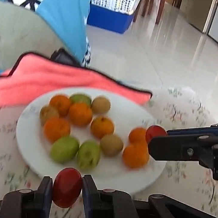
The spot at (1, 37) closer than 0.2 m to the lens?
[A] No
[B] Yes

A

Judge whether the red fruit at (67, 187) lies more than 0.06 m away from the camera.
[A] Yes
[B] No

A

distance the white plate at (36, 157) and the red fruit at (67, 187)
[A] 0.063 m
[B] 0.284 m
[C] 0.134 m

C

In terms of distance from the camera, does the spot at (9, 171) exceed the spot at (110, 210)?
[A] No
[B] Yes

B

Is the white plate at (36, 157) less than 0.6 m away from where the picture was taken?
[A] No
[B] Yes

B

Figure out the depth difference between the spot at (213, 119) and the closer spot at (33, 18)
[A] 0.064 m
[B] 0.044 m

A

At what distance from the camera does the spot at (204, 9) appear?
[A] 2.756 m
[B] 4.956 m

A

